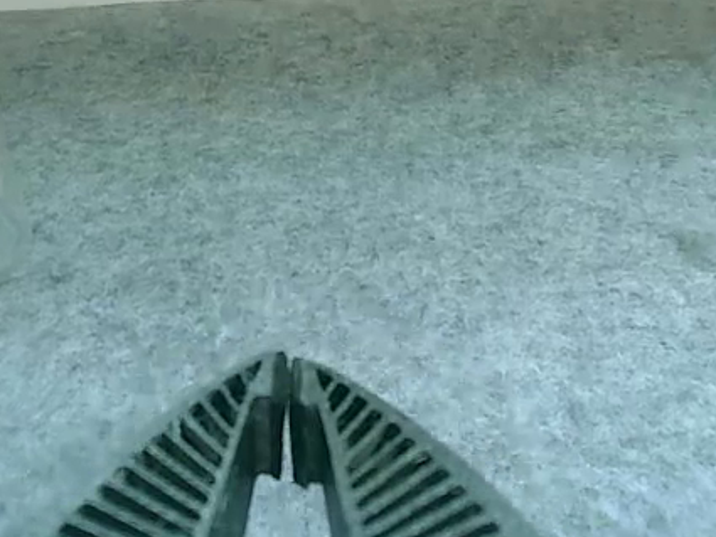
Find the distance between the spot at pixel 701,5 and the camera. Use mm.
The depth is 402 mm.

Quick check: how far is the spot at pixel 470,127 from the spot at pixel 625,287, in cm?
Roughly 10.3 cm.

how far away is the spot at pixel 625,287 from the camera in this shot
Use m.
0.264 m, roughly.

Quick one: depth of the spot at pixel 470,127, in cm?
Its depth is about 32.8 cm.

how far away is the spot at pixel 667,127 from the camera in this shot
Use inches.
Close to 12.9 in.

